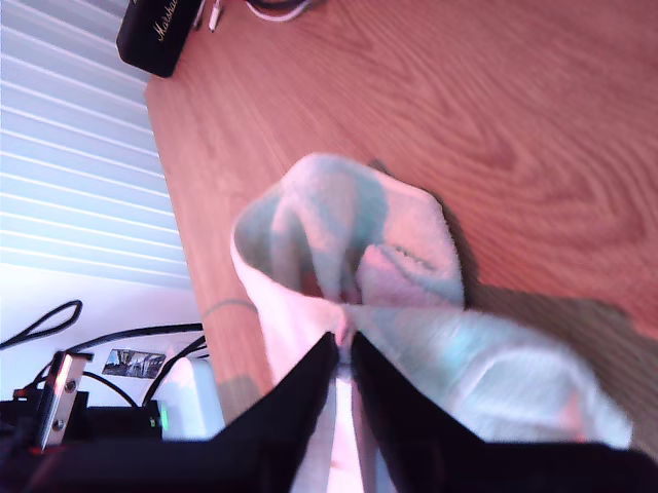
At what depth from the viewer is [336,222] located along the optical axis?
0.823 ft

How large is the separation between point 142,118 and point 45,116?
0.14 metres

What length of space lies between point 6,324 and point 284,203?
3.217 feet

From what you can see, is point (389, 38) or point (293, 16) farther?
point (293, 16)

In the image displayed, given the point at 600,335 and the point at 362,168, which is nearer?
the point at 600,335

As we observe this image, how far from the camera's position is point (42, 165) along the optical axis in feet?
2.58

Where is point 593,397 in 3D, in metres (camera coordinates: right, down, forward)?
(0.088, 0.051, 0.160)

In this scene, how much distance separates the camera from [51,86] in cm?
71.8

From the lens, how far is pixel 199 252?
46.3 cm

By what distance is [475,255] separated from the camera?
0.21 meters

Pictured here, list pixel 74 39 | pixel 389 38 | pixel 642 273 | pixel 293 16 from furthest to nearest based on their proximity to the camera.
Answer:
pixel 74 39
pixel 293 16
pixel 389 38
pixel 642 273

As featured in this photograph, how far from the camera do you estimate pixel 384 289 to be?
0.745ft

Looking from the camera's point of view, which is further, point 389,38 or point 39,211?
point 39,211

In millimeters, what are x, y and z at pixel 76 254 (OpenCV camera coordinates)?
(-513, 10, 925)

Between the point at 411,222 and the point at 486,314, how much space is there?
0.218 ft

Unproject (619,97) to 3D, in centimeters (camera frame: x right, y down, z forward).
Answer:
(10.8, -5.8, 17.8)

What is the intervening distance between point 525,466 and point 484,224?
17.0 cm

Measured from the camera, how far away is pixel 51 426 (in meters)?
0.24

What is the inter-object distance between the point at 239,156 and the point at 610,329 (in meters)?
0.34

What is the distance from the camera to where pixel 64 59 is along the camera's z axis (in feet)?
2.30

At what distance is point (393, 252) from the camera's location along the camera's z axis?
9.14 inches

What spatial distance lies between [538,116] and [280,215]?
0.435 ft

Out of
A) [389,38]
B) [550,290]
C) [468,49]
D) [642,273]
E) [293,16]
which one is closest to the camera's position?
[642,273]
